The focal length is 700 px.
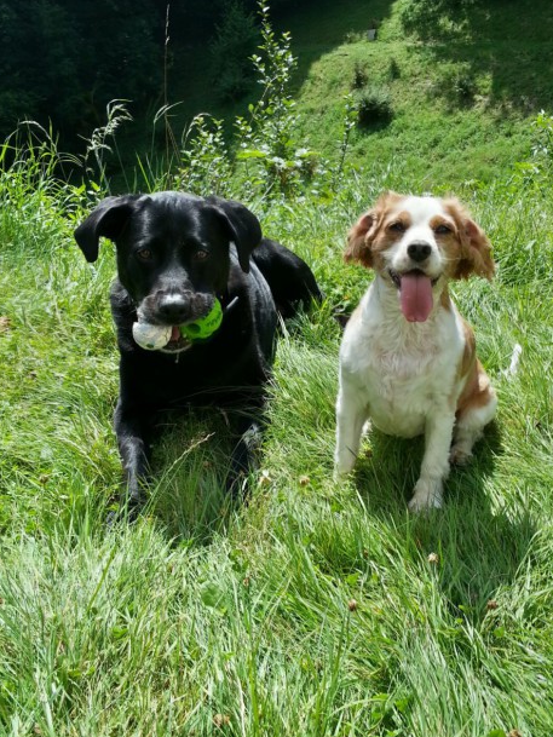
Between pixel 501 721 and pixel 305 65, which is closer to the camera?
pixel 501 721

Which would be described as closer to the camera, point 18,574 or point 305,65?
point 18,574

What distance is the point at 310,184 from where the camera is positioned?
20.2 ft

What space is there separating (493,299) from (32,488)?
246 centimetres

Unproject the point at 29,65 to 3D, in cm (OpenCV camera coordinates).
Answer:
(-905, -1110, 2560)

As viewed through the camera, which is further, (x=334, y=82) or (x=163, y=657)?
(x=334, y=82)

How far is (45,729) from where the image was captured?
1.55 m

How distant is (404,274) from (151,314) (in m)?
0.98

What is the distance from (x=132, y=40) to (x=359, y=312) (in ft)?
93.0

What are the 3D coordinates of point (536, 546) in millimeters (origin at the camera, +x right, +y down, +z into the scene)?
(787, 537, 2124)

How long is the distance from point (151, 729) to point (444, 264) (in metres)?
1.64

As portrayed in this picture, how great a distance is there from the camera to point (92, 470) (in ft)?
9.00

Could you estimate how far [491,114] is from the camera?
19109 millimetres

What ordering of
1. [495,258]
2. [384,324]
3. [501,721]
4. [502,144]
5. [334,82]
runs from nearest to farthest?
[501,721] < [384,324] < [495,258] < [502,144] < [334,82]

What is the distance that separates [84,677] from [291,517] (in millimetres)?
833

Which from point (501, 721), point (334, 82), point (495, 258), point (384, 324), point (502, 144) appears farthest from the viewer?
point (334, 82)

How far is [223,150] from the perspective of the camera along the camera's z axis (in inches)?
250

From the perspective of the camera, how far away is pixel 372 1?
27.9 meters

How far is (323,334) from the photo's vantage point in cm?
367

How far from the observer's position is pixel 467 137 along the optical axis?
61.6 ft

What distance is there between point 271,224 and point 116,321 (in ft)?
6.87

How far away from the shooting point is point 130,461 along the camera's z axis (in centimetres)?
272

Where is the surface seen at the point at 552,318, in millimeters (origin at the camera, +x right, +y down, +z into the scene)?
(1341, -242, 3391)
